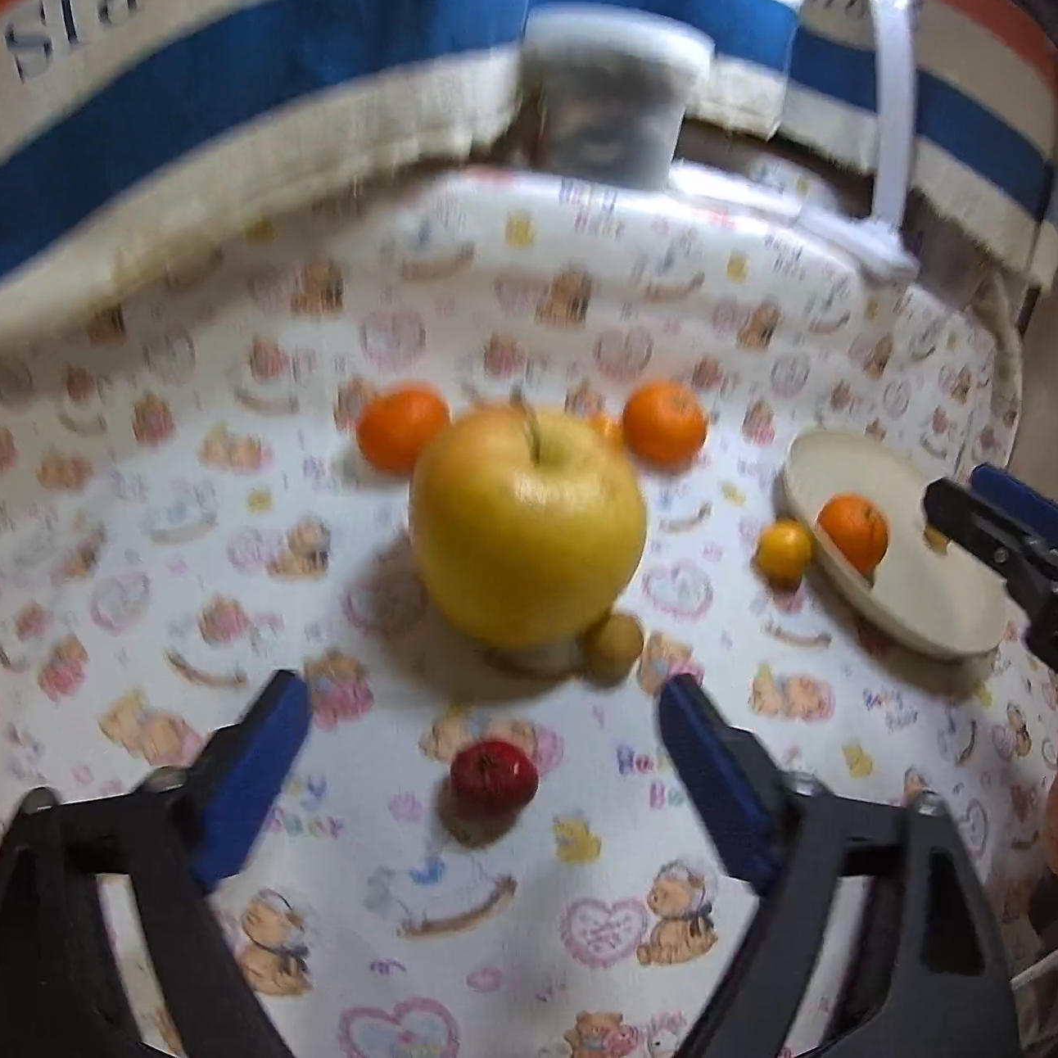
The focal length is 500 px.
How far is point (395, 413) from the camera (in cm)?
24.0
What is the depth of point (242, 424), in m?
0.266
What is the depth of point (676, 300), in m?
0.250
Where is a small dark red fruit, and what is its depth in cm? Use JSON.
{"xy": [493, 779], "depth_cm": 13.9}
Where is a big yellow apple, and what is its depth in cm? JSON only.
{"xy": [525, 508], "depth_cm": 14.9}
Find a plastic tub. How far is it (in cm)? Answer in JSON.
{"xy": [594, 124], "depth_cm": 19.1}
